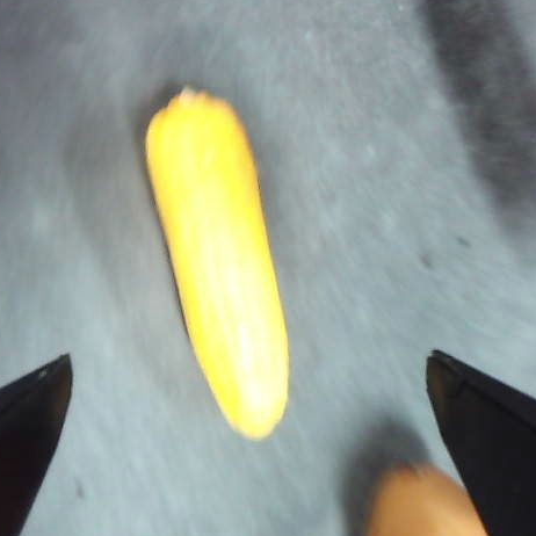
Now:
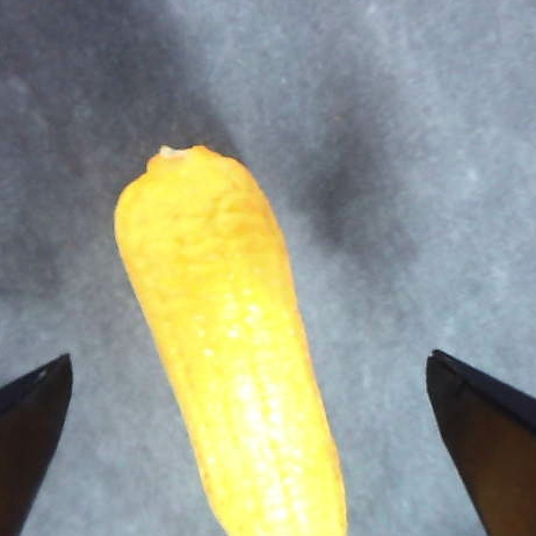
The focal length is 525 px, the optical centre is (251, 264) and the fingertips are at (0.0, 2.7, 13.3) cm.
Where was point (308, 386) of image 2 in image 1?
[269, 275]
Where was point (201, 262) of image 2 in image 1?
[206, 170]
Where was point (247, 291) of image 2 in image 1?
[234, 197]
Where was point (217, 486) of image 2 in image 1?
[202, 339]
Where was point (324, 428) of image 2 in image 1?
[277, 305]
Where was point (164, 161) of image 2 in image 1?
[183, 100]
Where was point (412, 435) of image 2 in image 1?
[330, 327]
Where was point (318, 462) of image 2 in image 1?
[273, 329]
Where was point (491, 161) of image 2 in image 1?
[382, 143]
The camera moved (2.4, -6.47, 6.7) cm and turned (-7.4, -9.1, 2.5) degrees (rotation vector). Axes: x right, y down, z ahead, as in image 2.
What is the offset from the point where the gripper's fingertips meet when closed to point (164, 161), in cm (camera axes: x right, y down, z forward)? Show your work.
In image 1: (183, 100)
Lens distortion: small
Without the rotation = (183, 100) rotated by (7.4, 9.1, -2.5) degrees = (257, 25)
Disparity in y = 25 − 161 = -136 px
Pixels from centre = 25 − 264 = -239 px
Depth = (focal length × move down − pixels from centre × move ahead) / disparity = (525 × (-6.47) − (-239) × 6.7) / (-136) = (-3396.75 − (-1601.3)) / (-136) = -1795.45 / (-136) = 13.2 cm
Right of the camera = (x − centre x) × depth / focal length = (164 − 251) × 13.2 / 525 = -2.2 cm
Down from the camera = (y − centre y) × depth / focal length = (161 − 264) × 13.2 / 525 = -2.6 cm
From the fingertips = (right, down, depth) − fingertips = (-2.2, -2.6, 13.2) − (0.0, 2.7, 13.3) = (-2.2, -5.3, -0.1) cm
Would closing now pinch that exact spot? no
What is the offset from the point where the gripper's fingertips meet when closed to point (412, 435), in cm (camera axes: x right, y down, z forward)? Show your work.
In image 1: (330, 327)
Lens distortion: small
Without the rotation = (330, 327) rotated by (7.4, 9.1, -2.5) degrees = (419, 254)
Disparity in y = 254 − 435 = -181 px
Pixels from centre = 254 − 264 = -10 px
Depth = (focal length × move down − pixels from centre × move ahead) / disparity = (525 × (-6.47) − (-10) × 6.7) / (-181) = (-3396.75 − (-67)) / (-181) = -3329.75 / (-181) = 18.4 cm
Right of the camera = (x − centre x) × depth / focal length = (412 − 251) × 18.4 / 525 = 5.6 cm
Down from the camera = (y − centre y) × depth / focal length = (435 − 264) × 18.4 / 525 = 6.0 cm
From the fingertips = (right, down, depth) − fingertips = (5.6, 6.0, 18.4) − (0.0, 2.7, 13.3) = (5.6, 3.3, 5.1) cm
Would closing now pinch that exact spot? no
